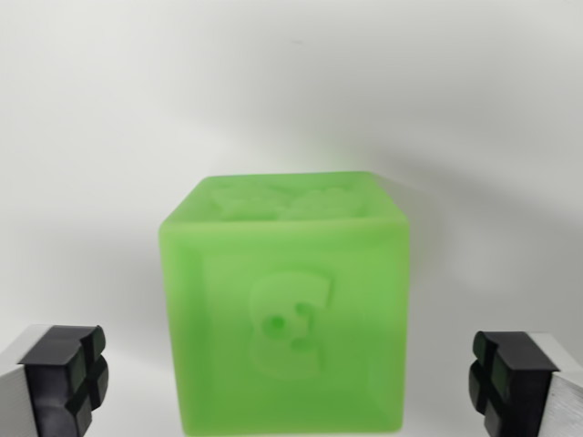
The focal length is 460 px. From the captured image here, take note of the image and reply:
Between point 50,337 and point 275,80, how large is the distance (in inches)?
3.49

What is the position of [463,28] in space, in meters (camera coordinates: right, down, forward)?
(0.047, -0.055, 0.132)

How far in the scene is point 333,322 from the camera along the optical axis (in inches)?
4.00

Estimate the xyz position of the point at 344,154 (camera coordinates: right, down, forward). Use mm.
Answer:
(14, -20, 142)

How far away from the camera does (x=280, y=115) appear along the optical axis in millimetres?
139

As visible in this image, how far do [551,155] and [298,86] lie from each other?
0.080 m

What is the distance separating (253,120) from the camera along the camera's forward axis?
139 millimetres

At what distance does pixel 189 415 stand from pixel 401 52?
11.1 cm

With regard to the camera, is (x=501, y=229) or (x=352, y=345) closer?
(x=352, y=345)

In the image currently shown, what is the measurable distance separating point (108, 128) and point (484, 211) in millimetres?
119

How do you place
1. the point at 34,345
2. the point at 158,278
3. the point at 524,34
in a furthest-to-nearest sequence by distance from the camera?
1. the point at 158,278
2. the point at 524,34
3. the point at 34,345

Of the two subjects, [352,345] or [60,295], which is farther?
[60,295]

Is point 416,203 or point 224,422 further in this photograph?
point 416,203

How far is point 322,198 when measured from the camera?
116 millimetres

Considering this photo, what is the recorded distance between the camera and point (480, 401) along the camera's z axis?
10.4 cm

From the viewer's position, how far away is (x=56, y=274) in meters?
0.153

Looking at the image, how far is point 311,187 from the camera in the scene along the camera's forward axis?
128mm

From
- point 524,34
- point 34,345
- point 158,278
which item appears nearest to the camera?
point 34,345

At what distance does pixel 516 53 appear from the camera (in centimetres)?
13.4

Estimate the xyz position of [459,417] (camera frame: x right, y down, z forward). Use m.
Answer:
(0.058, 0.072, 0.169)

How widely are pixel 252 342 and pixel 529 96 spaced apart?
10.7 cm

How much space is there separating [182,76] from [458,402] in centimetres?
14.5

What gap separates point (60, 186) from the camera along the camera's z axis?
0.475ft
